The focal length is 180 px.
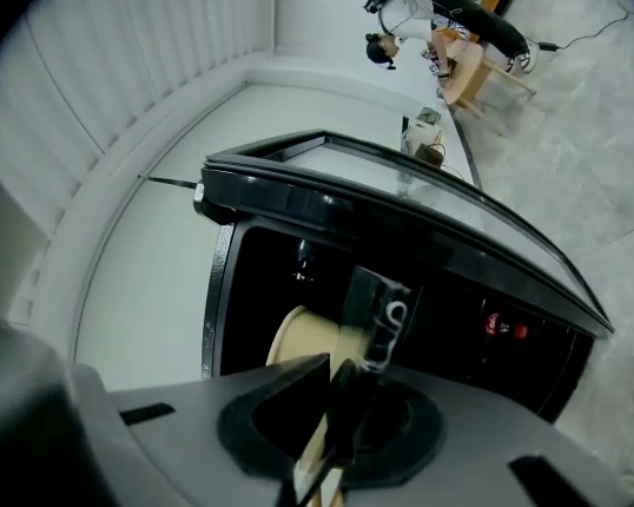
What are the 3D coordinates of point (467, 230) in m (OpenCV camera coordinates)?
(0.124, -0.022, 0.119)

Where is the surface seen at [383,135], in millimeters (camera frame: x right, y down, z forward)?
(584, -1104, 1420)

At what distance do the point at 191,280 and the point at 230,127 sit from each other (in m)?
1.37

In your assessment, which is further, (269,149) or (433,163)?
(433,163)

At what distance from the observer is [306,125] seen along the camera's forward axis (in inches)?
55.15

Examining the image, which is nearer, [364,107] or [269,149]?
[269,149]

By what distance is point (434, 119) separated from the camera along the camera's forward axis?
1.24m

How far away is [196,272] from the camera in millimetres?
892

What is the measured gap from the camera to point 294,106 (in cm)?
155.5

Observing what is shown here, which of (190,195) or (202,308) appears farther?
(190,195)

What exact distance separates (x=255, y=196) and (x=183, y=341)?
999 millimetres

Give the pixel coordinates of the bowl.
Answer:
(304, 337)

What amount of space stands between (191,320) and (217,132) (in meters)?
1.54

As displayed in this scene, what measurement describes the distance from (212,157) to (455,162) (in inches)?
63.60

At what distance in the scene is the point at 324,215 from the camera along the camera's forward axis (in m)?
0.14

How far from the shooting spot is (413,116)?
1.66m

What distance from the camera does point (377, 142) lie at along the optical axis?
1.36 meters

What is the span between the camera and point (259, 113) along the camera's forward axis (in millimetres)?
1486
